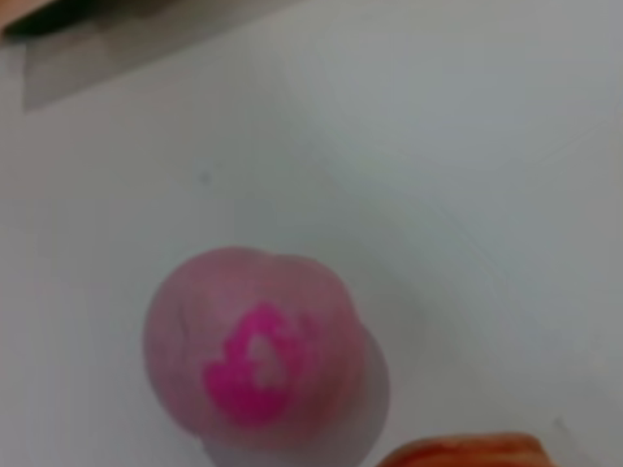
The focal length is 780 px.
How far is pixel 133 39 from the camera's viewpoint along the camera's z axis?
1.250ft

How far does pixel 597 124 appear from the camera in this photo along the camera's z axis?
27.0cm

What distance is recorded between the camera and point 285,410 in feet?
0.659

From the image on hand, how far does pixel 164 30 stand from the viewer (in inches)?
14.84

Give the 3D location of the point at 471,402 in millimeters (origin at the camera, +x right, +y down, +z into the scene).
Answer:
(46, 49, 229)

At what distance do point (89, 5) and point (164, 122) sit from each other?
10.6cm

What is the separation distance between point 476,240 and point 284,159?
85 mm

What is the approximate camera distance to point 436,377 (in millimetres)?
237

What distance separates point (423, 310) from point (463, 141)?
0.068m

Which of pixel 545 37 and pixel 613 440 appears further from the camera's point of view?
pixel 545 37

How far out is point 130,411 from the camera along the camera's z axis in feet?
0.867

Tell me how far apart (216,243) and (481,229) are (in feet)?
0.318

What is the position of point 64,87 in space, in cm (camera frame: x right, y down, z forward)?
(-11.8, -6.9, 37.7)

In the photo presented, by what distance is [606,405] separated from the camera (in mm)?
218

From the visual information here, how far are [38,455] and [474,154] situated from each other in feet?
0.600

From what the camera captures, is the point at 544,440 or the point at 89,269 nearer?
the point at 544,440

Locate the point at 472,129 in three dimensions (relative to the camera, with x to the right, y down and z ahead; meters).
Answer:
(0.057, -0.037, 0.285)

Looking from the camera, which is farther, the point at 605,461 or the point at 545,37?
the point at 545,37

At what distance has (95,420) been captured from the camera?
267mm

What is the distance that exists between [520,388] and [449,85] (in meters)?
0.124

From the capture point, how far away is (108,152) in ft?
1.119
